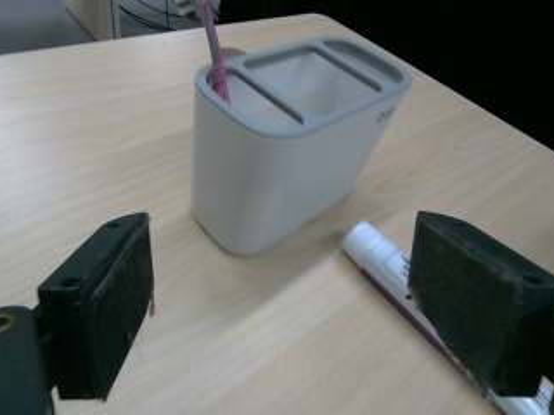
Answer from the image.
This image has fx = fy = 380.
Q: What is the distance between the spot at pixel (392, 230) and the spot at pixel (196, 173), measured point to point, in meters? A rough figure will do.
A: approx. 0.17 meters
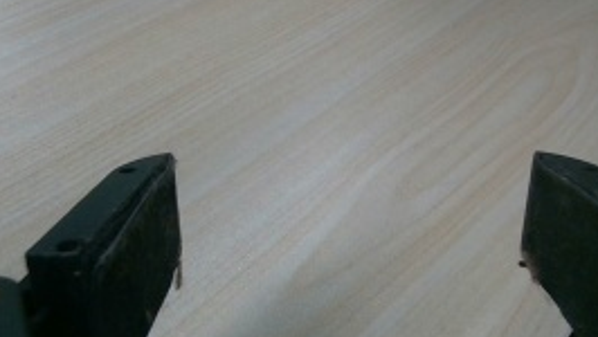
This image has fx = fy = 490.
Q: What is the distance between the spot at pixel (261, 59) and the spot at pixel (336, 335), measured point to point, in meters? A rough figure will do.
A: approx. 0.11 meters
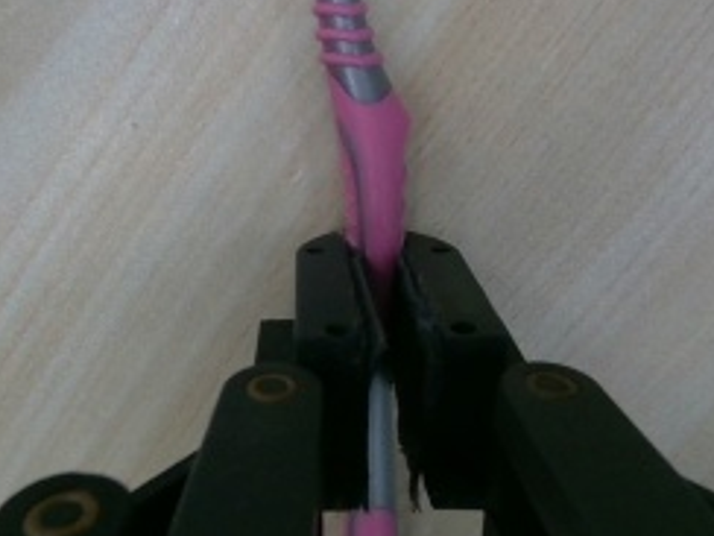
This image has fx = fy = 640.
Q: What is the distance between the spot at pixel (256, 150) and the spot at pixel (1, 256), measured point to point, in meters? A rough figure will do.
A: approx. 0.05 meters
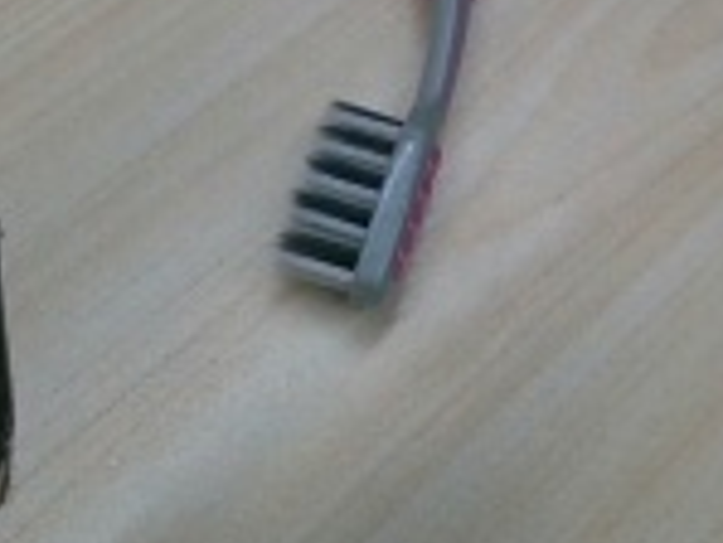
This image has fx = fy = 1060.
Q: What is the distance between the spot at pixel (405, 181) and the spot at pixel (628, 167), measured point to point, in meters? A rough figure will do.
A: approx. 0.03 meters
